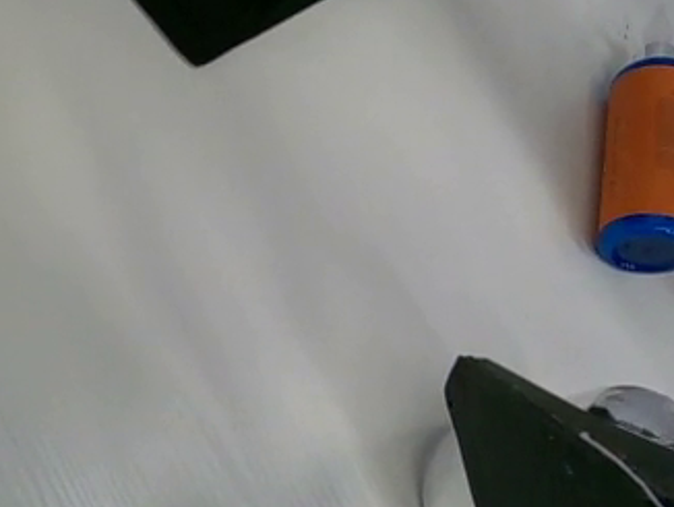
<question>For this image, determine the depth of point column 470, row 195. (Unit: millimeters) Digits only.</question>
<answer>500</answer>
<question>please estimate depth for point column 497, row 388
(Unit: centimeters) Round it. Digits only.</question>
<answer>13</answer>
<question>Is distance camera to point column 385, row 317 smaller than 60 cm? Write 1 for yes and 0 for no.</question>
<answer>1</answer>
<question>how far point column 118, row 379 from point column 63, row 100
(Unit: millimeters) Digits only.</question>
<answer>142</answer>
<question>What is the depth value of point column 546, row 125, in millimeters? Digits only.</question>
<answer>554</answer>
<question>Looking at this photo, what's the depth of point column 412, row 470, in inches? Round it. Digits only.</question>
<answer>16</answer>
